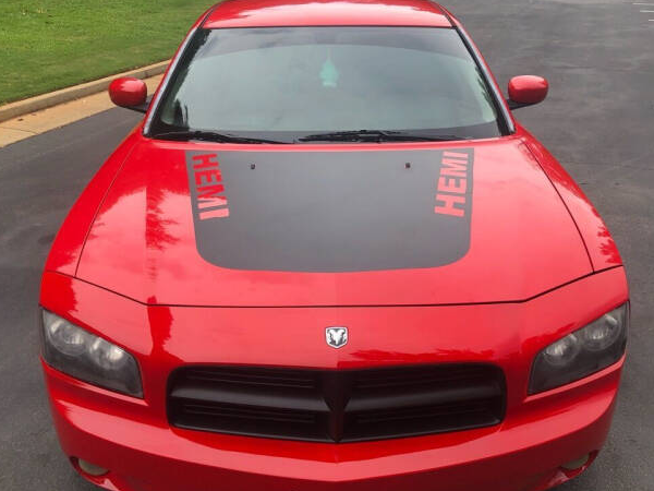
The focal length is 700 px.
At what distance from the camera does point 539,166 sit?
2.90m

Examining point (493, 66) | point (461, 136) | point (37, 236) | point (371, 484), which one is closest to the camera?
point (371, 484)

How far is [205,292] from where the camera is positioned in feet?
6.76

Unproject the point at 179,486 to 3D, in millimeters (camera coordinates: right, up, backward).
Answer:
(-416, -677, -1961)

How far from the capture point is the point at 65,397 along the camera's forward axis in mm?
2111

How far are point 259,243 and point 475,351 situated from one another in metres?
0.77

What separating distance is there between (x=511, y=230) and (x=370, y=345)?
766 millimetres

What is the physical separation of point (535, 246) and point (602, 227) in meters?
0.39

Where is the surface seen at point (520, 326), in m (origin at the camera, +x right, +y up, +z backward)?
(0.56, -0.23, -2.01)

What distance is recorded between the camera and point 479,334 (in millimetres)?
1968

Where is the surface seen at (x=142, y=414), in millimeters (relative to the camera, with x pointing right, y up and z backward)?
(-533, -486, -2006)

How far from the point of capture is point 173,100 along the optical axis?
3334 millimetres

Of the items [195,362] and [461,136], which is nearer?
[195,362]

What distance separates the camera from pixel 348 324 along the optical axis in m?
1.95

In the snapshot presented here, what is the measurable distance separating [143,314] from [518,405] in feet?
3.66

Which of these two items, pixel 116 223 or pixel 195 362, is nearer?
pixel 195 362

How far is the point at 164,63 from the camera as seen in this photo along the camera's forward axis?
34.5 ft

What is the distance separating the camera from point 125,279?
7.05 ft

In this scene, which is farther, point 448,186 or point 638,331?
point 638,331

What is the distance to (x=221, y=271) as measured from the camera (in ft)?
7.03

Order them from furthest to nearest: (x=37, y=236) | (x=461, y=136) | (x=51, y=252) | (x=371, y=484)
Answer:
(x=37, y=236)
(x=461, y=136)
(x=51, y=252)
(x=371, y=484)

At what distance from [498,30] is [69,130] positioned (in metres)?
10.9

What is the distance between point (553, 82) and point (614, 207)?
519 cm
